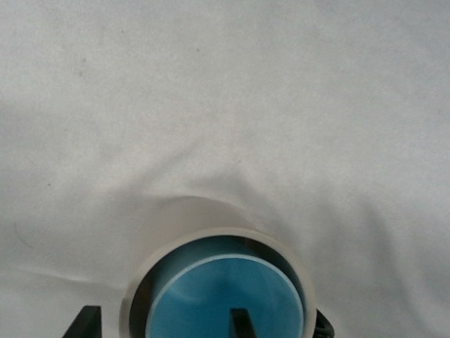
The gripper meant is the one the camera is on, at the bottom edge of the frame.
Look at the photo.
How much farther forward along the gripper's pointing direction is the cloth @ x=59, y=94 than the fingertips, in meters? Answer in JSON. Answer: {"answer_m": 0.072}
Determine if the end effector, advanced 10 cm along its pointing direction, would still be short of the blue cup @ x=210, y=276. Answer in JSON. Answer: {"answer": false}
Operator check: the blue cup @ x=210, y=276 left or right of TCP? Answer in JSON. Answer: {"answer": "right"}
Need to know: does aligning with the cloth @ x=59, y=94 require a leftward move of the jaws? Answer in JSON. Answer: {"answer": true}
